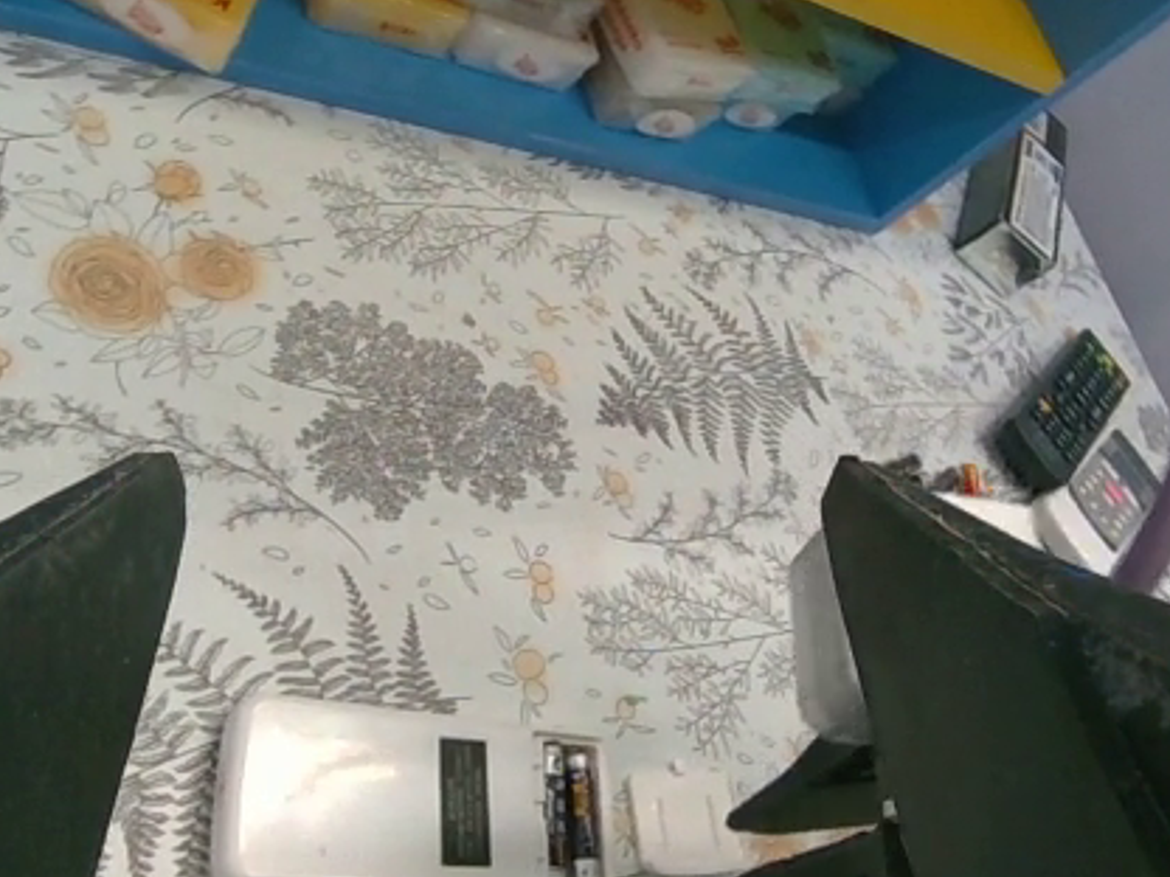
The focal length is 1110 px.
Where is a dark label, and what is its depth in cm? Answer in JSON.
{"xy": [459, 754], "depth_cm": 34.2}
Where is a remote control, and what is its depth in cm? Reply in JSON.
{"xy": [1058, 417], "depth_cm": 63.7}
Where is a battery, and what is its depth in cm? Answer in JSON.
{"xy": [583, 796], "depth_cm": 36.4}
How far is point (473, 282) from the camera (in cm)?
47.1
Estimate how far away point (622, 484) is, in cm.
45.9
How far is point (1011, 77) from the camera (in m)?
0.553
